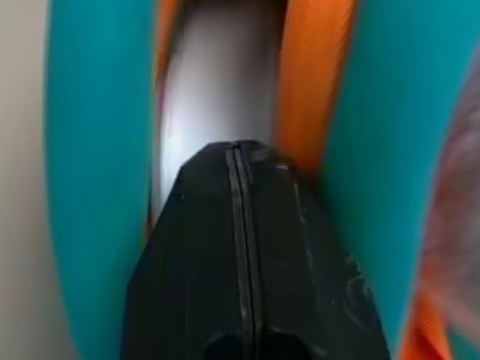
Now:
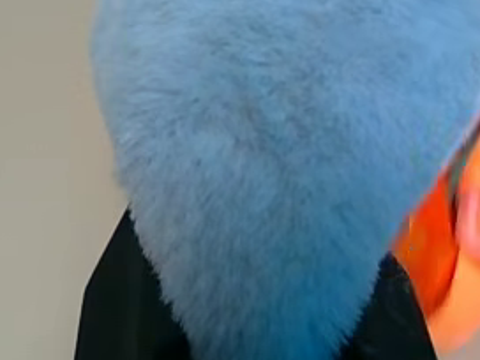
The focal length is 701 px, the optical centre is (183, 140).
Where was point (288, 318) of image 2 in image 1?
moved
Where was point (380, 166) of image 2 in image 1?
moved
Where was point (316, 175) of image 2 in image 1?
moved
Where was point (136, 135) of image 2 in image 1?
moved
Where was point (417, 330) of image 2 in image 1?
on the gripper
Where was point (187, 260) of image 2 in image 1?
moved
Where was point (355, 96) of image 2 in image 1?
moved
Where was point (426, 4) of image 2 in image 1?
moved
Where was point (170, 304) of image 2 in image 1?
moved
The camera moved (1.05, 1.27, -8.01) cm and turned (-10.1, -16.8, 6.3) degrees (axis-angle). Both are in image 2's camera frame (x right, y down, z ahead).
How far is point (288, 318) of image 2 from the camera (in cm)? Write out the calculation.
Same point in image 1: it moved, so can't triangulate
Estimated depth ≈ 8.0 cm
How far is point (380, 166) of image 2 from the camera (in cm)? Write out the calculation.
Same point in image 1: it moved, so can't triangulate
Estimated depth ≈ 7.9 cm
